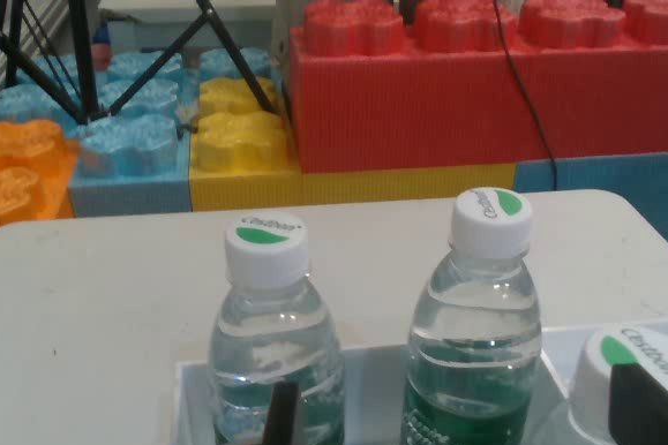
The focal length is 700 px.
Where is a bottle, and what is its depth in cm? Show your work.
Location: (477, 331)
Edges: (409, 345), (539, 356)
Size in pixels = √((539 - 409)² + (356 - 345)²) = 130 px
Real size ≈ 5.7 cm
Distance = focal length · real size / size in pixels = 700 · 5.7 / 130 = 30.7 cm
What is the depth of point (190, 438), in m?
0.379
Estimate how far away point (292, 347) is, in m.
0.277
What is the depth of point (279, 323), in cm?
27.4
